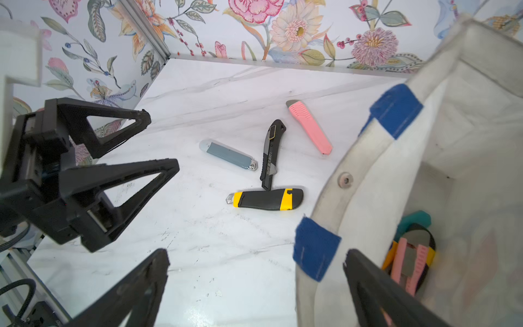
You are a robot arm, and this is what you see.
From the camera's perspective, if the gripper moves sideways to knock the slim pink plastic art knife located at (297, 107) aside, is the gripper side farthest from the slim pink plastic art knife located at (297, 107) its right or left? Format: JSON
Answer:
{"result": "left"}
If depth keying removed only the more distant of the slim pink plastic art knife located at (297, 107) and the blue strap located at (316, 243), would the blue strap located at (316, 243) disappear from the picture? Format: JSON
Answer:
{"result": "no"}
